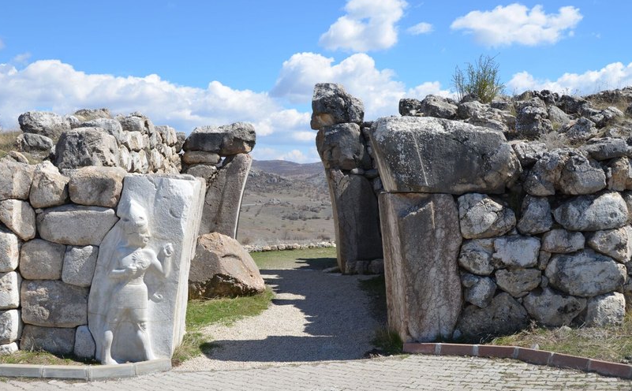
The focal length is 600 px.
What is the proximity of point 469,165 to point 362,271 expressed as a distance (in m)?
6.88

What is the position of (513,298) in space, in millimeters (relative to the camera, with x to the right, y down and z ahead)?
(2275, 1187, 6921)

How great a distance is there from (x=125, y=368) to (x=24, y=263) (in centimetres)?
159

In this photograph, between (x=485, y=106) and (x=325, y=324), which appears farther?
(x=485, y=106)

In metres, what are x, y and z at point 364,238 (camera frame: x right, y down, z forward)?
(1.10, 0.98, 13.72)

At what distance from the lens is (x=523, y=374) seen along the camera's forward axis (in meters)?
5.67

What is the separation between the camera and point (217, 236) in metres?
10.6

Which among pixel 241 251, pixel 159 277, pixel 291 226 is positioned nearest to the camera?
pixel 159 277

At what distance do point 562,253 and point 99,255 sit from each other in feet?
16.8

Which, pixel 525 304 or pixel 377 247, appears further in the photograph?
pixel 377 247

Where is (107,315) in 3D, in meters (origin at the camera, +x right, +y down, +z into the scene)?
(-2.17, 1.25, 6.28)

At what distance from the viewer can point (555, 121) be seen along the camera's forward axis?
386 inches

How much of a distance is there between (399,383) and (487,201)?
2418 mm

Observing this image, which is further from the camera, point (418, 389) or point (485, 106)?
point (485, 106)

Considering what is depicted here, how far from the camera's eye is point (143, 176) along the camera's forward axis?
648 cm

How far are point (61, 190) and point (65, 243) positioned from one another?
0.56 meters

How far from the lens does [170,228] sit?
640cm

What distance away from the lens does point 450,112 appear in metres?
11.1

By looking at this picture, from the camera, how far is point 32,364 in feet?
19.9

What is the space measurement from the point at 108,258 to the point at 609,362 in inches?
199

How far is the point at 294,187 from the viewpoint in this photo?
170 ft

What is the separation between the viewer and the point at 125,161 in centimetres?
889

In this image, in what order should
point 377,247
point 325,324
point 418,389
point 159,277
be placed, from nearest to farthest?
point 418,389
point 159,277
point 325,324
point 377,247
